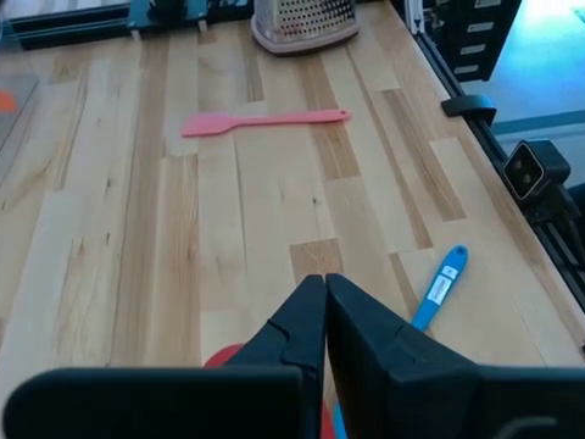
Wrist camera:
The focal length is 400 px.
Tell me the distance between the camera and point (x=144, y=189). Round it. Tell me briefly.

44 cm from the camera.

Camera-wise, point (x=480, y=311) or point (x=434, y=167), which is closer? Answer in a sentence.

That would be point (x=480, y=311).

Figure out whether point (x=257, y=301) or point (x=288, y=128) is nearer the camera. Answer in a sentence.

It's point (x=257, y=301).

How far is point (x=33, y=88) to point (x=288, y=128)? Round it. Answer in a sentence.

My estimate is 39 cm.

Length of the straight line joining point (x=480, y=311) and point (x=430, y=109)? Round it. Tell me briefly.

roughly 27 cm

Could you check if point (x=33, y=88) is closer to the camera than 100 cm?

yep

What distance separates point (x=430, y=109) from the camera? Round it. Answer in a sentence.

That's 49 cm.

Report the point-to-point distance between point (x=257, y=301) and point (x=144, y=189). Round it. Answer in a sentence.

My estimate is 19 cm.

